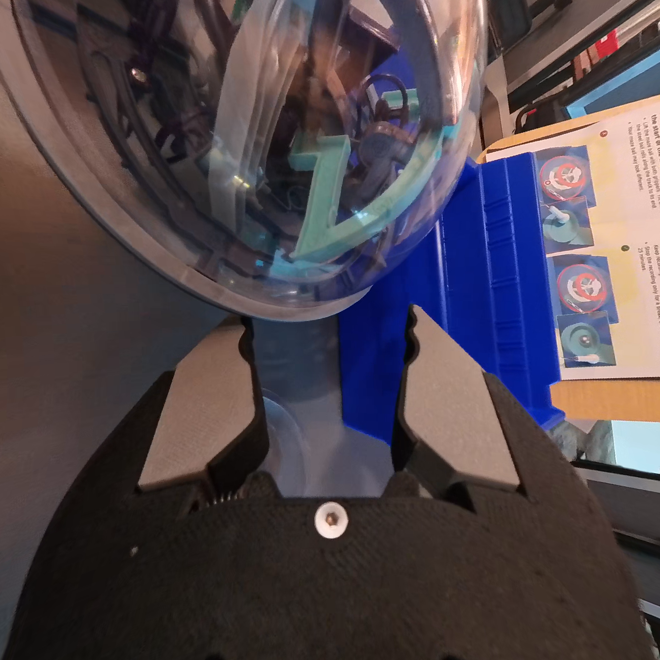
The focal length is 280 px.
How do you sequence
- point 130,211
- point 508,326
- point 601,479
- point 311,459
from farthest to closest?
point 601,479, point 508,326, point 311,459, point 130,211

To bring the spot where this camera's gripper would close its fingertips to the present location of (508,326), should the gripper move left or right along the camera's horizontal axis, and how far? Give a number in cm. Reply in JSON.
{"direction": "right", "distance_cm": 19.6}

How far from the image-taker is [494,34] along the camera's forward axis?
412 millimetres

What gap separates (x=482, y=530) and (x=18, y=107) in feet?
0.431

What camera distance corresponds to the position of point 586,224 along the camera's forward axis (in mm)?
308

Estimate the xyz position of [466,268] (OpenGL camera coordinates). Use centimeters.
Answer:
(16.7, 7.5, -33.9)

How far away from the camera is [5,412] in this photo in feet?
0.385

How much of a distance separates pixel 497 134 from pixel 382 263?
2.049 feet

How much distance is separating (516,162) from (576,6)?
0.657 meters

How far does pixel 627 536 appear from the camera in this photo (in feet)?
1.715

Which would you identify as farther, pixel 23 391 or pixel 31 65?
pixel 23 391

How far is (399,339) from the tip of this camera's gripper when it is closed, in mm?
53

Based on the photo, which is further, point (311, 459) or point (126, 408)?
point (311, 459)

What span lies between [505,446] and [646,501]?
2.548ft

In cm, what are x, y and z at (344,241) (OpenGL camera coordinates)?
(0.4, 2.8, -8.6)

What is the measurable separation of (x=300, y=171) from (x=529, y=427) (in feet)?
0.300

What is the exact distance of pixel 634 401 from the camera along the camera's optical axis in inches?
11.17

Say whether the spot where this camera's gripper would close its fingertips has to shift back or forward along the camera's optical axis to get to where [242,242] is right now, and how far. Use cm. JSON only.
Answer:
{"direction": "back", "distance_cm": 7.0}

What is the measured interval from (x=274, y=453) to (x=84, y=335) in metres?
0.127

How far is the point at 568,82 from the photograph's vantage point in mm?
1937

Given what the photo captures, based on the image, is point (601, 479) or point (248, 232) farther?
point (601, 479)

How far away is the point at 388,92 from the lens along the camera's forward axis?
0.252 ft

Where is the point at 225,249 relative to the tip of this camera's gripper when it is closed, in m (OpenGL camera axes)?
(-0.031, 0.010, 0.070)

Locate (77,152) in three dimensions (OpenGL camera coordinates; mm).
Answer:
(-62, 44, -68)

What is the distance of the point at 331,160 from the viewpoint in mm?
75

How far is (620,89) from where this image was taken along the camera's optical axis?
1.633 feet

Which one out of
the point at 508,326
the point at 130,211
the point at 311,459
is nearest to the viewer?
the point at 130,211
